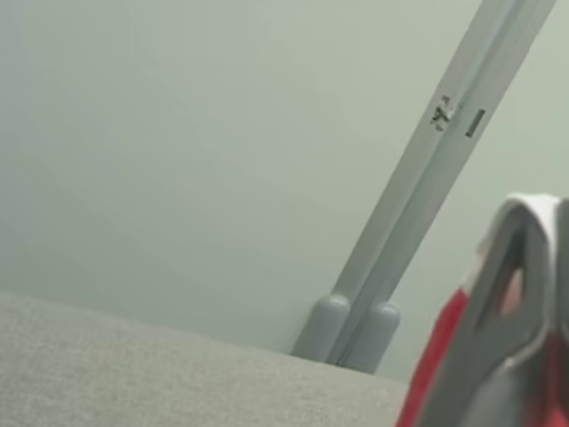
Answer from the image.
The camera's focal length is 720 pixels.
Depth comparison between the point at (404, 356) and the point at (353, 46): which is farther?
the point at (404, 356)
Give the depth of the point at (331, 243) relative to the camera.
0.753m
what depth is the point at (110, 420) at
0.376m
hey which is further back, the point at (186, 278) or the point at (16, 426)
the point at (186, 278)
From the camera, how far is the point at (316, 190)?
0.723m
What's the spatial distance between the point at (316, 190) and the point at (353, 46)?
0.148m
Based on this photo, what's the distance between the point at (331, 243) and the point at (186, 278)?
0.139m
